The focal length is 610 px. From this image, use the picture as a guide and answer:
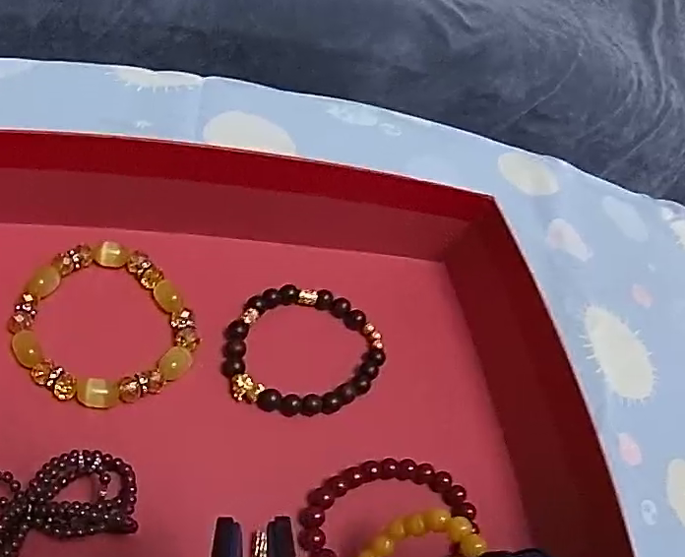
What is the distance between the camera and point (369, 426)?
22.9cm

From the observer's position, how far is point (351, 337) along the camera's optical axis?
0.833ft

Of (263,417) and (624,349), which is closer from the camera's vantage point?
(263,417)

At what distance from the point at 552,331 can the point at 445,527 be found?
88mm

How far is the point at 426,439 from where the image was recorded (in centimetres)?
23.6

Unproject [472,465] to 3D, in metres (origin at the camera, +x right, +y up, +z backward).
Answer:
(0.055, -0.074, -0.235)

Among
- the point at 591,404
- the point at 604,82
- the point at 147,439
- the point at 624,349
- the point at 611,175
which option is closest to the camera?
the point at 147,439

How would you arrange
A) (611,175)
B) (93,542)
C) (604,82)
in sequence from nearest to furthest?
(93,542) → (604,82) → (611,175)

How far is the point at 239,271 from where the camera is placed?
253 millimetres

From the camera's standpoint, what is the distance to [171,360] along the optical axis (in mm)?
206

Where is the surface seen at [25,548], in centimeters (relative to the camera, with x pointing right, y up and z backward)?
(-9.5, -8.0, -15.1)

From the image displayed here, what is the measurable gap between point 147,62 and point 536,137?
1.909ft

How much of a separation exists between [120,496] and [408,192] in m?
0.173

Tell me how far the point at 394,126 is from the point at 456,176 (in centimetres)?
5.2

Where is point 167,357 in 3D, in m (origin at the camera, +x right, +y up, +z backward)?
(-0.062, -0.027, -0.207)

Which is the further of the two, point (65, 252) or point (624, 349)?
point (624, 349)

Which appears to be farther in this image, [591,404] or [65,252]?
[591,404]

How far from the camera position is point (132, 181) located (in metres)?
0.227

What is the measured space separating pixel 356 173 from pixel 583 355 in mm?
160

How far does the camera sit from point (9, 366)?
0.613ft

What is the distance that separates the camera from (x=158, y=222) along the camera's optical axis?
0.246m

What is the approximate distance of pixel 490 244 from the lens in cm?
27.7

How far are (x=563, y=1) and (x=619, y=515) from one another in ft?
3.381
